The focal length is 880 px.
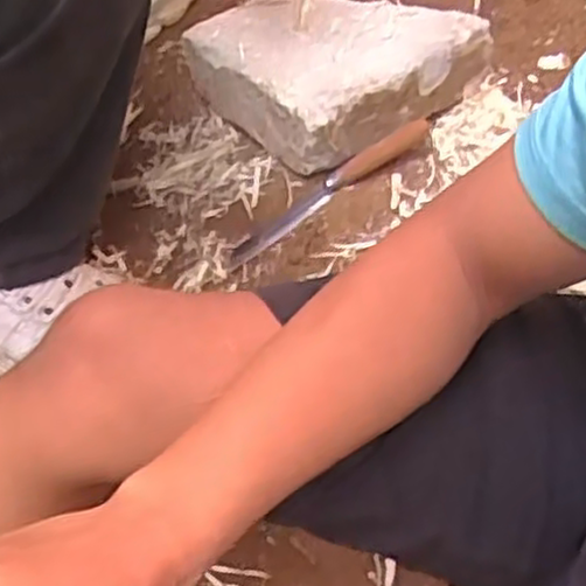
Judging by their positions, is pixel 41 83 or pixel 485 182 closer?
pixel 485 182

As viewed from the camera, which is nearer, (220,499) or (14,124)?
(220,499)

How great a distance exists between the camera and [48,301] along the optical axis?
732 mm

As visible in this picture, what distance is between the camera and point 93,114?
0.585 metres

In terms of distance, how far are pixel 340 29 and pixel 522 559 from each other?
1.753ft

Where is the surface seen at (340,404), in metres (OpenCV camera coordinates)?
(0.023, 0.053, 0.419)

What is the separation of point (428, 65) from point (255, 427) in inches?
19.70

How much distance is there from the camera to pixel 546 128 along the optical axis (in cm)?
39.4

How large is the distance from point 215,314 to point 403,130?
0.383 meters

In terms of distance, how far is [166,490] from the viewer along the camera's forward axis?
15.43 inches

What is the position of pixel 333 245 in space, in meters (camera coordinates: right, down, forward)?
(0.034, -0.040, 0.738)

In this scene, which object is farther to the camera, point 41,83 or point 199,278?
point 199,278

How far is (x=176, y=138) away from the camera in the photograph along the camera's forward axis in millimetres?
893

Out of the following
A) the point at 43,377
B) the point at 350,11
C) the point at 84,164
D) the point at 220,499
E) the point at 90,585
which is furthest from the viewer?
the point at 350,11

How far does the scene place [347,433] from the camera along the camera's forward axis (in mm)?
425

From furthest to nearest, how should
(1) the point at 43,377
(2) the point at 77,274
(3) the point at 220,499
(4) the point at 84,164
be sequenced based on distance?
(2) the point at 77,274 → (4) the point at 84,164 → (1) the point at 43,377 → (3) the point at 220,499

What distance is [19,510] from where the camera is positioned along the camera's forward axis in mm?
503

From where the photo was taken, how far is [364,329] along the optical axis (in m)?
0.429

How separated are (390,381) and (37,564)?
0.181 meters

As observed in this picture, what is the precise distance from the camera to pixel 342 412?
1.379 feet

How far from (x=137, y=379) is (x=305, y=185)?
0.372 m

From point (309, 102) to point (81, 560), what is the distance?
494mm

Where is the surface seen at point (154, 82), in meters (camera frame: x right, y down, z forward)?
(-0.152, -0.232, 0.962)
